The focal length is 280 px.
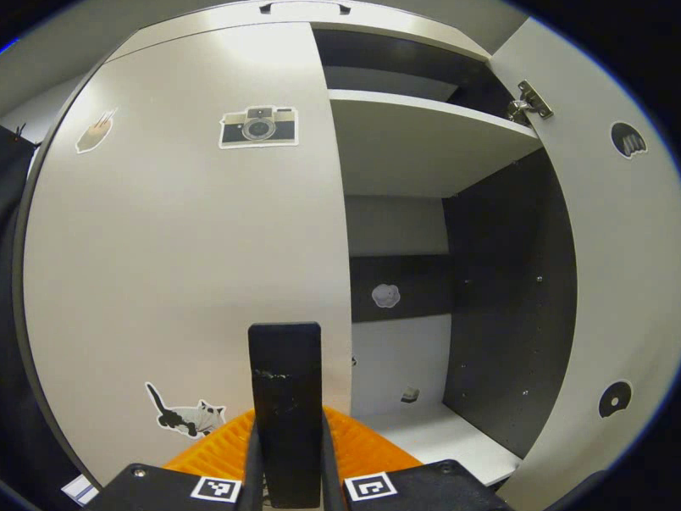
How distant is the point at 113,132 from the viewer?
14.0 centimetres

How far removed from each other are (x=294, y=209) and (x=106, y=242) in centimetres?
13.0

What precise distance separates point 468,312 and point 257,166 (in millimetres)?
421

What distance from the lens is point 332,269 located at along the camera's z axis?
153mm

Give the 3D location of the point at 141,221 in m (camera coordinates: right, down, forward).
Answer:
(-0.124, -0.028, 0.136)

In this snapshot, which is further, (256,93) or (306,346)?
(256,93)

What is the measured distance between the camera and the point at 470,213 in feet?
1.339

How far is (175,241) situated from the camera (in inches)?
5.47

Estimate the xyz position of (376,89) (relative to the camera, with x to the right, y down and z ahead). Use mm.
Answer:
(75, -312, 370)

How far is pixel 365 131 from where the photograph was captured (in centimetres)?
24.4

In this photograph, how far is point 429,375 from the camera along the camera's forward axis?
472 mm

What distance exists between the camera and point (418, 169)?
0.340 metres

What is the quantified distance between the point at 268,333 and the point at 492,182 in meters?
0.384

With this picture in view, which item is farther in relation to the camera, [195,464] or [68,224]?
[68,224]

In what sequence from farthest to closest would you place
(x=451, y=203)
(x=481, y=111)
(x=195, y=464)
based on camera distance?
(x=451, y=203)
(x=481, y=111)
(x=195, y=464)

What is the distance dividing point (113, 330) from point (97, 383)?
0.056 metres

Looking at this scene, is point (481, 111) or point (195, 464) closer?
point (195, 464)

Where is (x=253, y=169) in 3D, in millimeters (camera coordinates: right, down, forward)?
(-51, -62, 153)

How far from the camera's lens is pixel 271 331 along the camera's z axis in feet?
0.349

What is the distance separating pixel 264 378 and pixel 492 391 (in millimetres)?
400

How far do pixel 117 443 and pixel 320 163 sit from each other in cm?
29.0

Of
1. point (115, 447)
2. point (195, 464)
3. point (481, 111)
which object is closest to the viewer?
point (195, 464)

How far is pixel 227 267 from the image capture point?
143 mm
